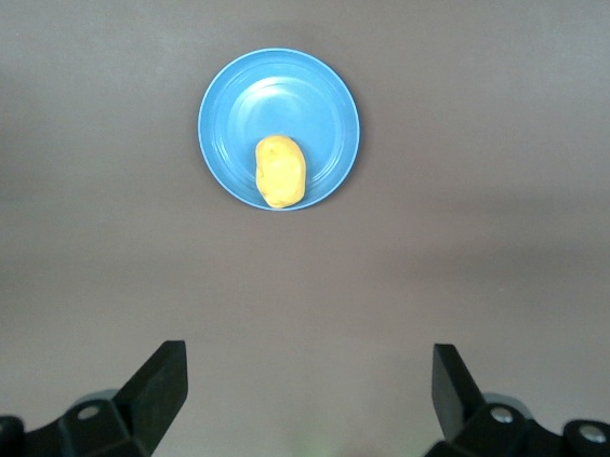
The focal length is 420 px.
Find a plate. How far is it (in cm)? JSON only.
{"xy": [275, 90], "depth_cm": 52.5}
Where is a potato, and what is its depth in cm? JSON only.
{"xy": [281, 167], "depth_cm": 49.5}
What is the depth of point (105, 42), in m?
0.52
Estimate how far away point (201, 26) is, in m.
0.52
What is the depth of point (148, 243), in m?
0.57
